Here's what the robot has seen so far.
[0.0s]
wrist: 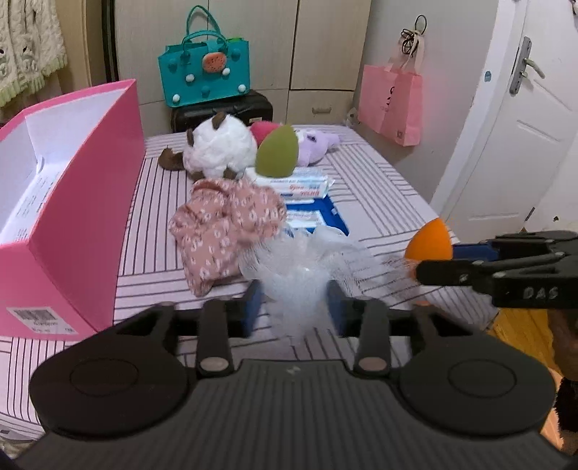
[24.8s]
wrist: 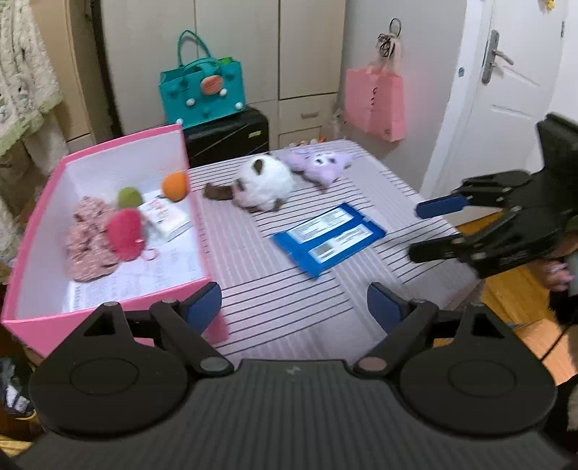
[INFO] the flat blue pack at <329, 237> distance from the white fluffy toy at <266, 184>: 4.2 inches
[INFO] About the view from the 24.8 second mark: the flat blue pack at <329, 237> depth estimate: 13.0 inches
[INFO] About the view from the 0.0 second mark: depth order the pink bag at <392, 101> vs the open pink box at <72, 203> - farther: the pink bag
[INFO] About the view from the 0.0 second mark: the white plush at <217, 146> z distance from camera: 10.2 inches
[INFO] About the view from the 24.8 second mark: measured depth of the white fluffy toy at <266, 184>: 13.8 inches
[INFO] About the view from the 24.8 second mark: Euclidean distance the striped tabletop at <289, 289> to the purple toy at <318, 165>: 8.5 inches
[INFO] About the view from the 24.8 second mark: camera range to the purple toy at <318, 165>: 16.7 inches
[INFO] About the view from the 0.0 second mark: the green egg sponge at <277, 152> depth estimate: 10.1 inches
